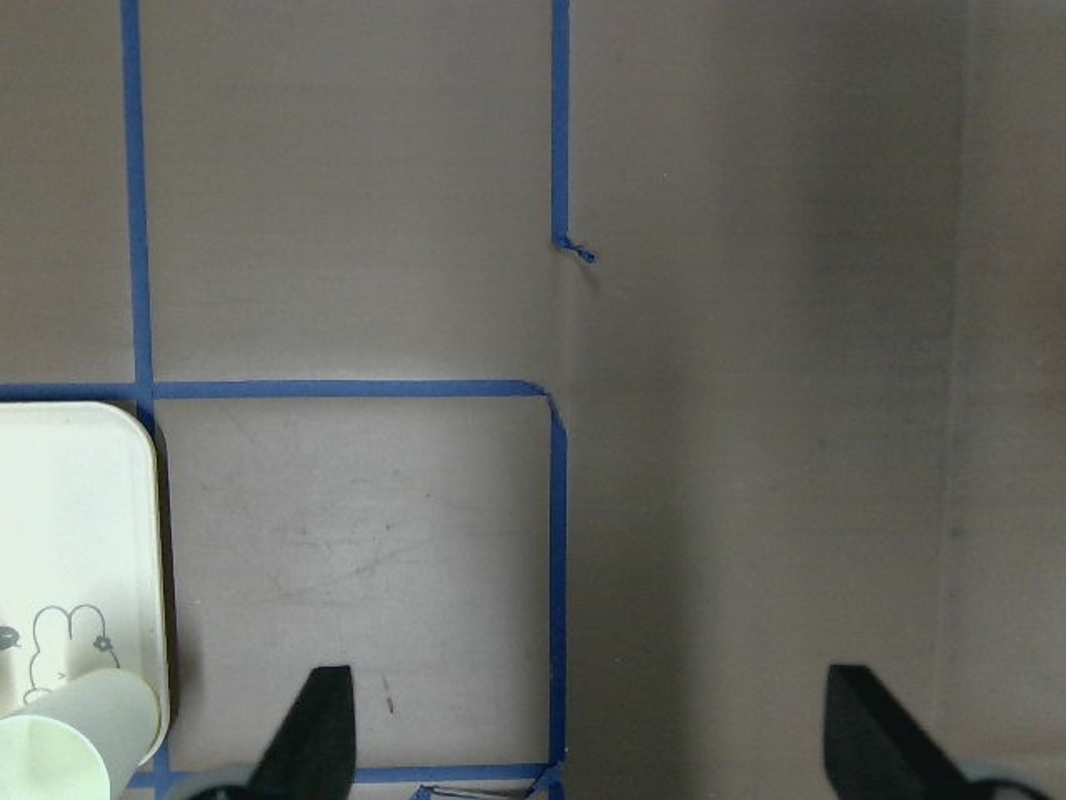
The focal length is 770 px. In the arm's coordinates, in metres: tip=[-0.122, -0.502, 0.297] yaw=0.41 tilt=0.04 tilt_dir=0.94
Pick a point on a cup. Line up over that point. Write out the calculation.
Cup: pixel (105, 740)
Spot straight below the gripper: (540, 458)
Offset right in the picture ~ -0.223 m
Offset up in the picture ~ -0.127 m
Picture right, in the arm's axes = (cos(yaw), sin(yaw)) = (cos(0.41), sin(0.41)) = (0.917, 0.399)
Picture up, in the arm's axes = (-sin(yaw), cos(yaw)) = (-0.399, 0.917)
Move = offset right * picture right + offset up * picture up = -0.223 * (0.917, 0.399) + (-0.127) * (-0.399, 0.917) = (-0.154, -0.205) m
Target = tip + move = (-0.122, -0.502) + (-0.154, -0.205) = (-0.276, -0.707) m
Distance to move = sqrt((-0.154)**2 + (-0.205)**2) = 0.256 m
Lined up already (within 0.02 m)? 0.256 >= 0.02, so no
